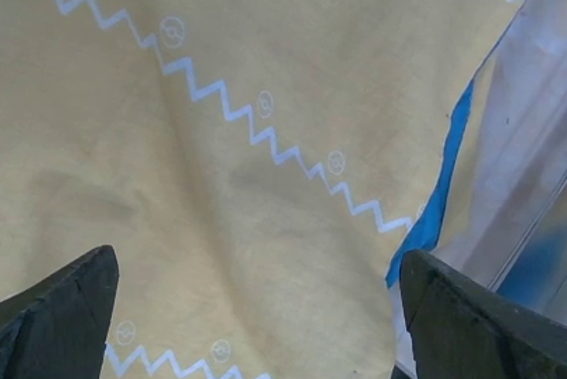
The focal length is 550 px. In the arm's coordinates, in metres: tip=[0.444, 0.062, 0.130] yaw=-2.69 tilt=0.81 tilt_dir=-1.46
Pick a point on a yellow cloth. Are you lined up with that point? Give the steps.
Yellow cloth: pixel (197, 66)
Where the gripper would land if it went straight down: (188, 213)
Gap right in the picture ≈ -0.001 m
Gap up in the picture ≈ 0.060 m
Picture right, in the arm's axes = (cos(yaw), sin(yaw)) = (cos(-2.69), sin(-2.69)) = (-0.900, -0.436)
Picture up, in the arm's axes = (-sin(yaw), cos(yaw)) = (0.436, -0.900)
Move = gap right · picture right + gap up · picture up = -0.001 · (-0.900, -0.436) + 0.060 · (0.436, -0.900) = (0.027, -0.054) m
New position = tip + move = (0.444, 0.062) + (0.027, -0.054) = (0.471, 0.008) m
Length of the move = √(0.027² + (-0.054)²) = 0.060 m
Lined up (within 0.02 m)? 0.060 ≥ 0.02, so no
